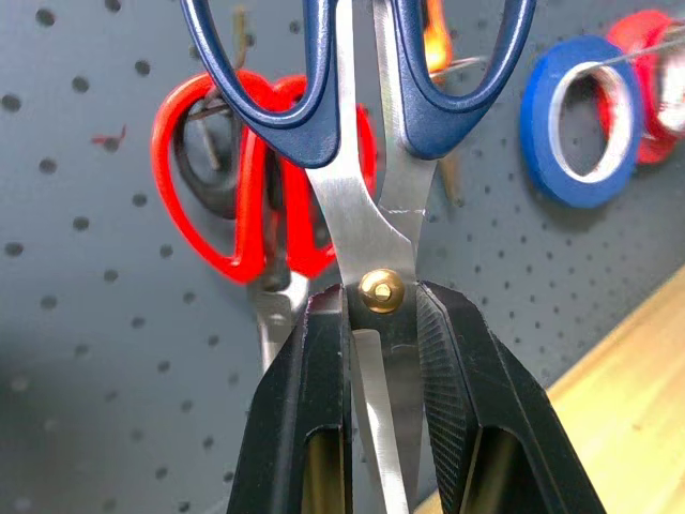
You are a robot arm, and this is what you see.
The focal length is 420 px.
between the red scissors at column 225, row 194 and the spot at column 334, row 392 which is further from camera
the red scissors at column 225, row 194

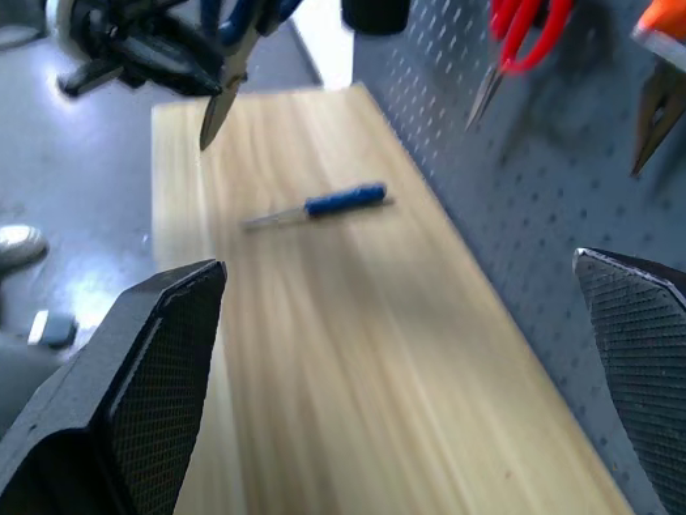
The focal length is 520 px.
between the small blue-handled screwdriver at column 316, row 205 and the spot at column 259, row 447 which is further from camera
the small blue-handled screwdriver at column 316, row 205

